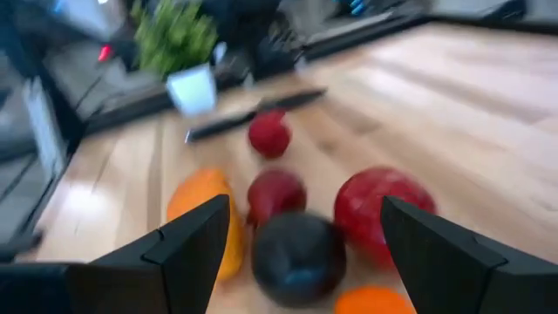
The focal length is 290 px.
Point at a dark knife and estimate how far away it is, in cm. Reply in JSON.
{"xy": [289, 103], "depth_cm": 40.3}
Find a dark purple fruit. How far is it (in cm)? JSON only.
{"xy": [299, 257], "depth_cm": 15.3}
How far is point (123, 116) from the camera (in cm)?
49.9
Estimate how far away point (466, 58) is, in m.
0.42
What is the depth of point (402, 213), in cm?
9.1
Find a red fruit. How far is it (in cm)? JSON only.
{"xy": [277, 190], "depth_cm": 21.1}
